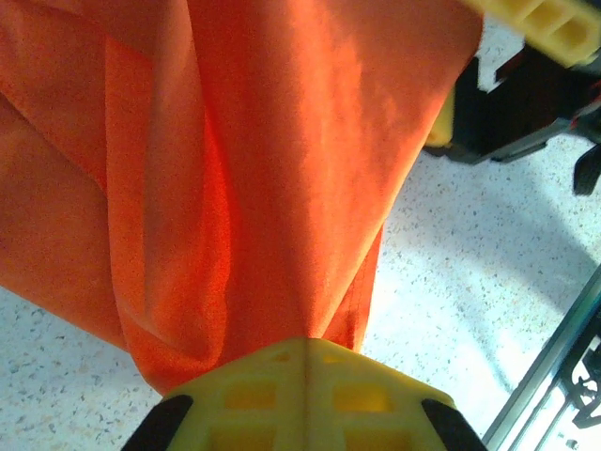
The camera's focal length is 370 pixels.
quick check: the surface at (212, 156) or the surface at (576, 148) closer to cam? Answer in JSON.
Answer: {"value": "surface at (212, 156)"}
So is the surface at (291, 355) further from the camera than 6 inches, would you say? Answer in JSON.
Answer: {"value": false}
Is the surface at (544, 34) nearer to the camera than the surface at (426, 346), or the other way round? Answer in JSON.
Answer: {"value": "surface at (544, 34)"}
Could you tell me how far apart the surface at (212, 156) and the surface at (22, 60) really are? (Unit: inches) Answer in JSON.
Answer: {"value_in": 3.7}
